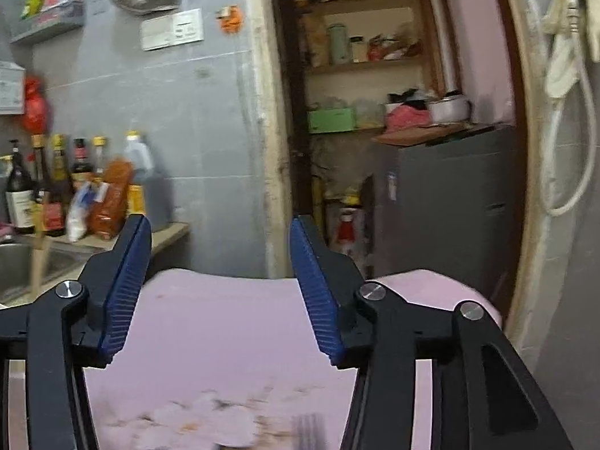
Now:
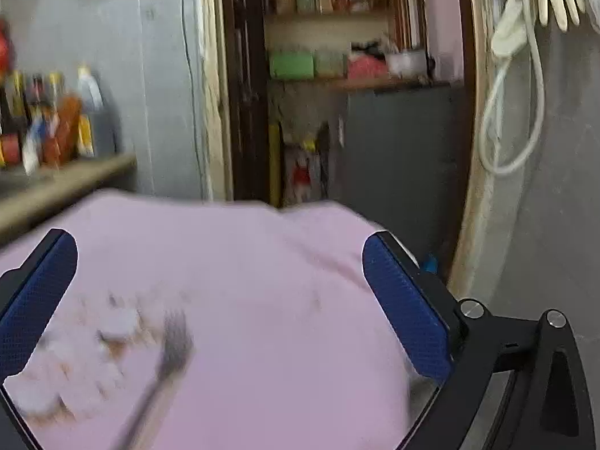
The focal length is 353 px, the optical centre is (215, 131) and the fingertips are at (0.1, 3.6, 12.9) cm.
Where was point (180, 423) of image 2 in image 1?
out of view
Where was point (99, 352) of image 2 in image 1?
out of view
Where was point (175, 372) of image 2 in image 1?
out of view
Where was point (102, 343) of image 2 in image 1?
out of view
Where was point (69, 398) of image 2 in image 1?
out of view
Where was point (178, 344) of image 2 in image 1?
[310, 445]
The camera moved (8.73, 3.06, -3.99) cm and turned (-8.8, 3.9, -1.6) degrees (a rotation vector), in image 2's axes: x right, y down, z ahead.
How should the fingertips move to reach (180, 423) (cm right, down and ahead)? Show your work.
In image 1: out of view, so can't triangulate
Estimated depth ~ 17.9 cm
Right of the camera ~ -2.4 cm
Down from the camera ~ 20.1 cm
From the fingertips = (right, down, depth) - fingertips = (-2.4, 20.1, 17.9) - (0.1, 3.6, 12.9) = (-2.5, 16.5, 5.0) cm
Between the fingers? no
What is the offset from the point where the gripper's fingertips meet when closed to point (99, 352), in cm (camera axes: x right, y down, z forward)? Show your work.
In image 1: out of view, so can't triangulate
Estimated depth ~ 25.0 cm
Right of the camera ~ -10.1 cm
Down from the camera ~ 19.3 cm
From the fingertips = (right, down, depth) - fingertips = (-10.1, 19.3, 25.0) - (0.1, 3.6, 12.9) = (-10.2, 15.7, 12.1) cm
Between the fingers? no
